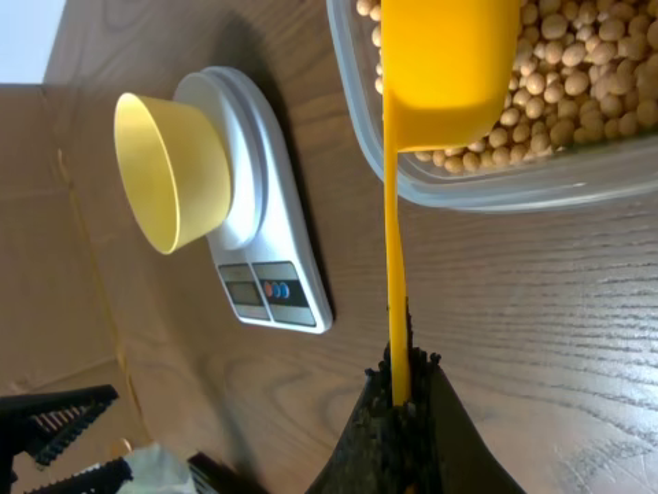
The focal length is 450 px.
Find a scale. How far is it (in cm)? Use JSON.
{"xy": [258, 242], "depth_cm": 35.6}
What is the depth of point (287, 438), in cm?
46.9
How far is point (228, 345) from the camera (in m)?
0.522
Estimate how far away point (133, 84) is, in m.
0.538
